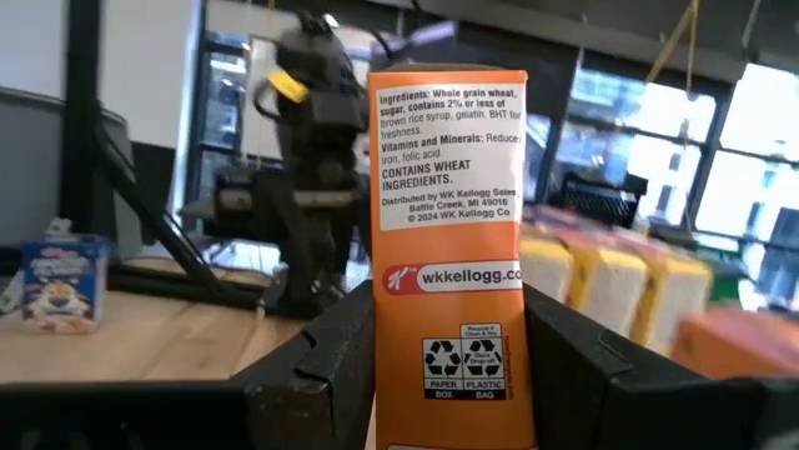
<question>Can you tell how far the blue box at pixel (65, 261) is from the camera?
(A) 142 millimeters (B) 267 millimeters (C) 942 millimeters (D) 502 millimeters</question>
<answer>(D)</answer>
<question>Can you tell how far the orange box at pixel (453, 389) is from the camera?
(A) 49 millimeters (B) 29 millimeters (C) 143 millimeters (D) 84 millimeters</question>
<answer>(D)</answer>
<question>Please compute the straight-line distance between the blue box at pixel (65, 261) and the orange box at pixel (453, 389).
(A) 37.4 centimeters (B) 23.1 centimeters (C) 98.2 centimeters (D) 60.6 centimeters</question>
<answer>(D)</answer>
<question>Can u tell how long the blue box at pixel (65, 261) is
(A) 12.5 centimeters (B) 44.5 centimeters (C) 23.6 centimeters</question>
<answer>(A)</answer>
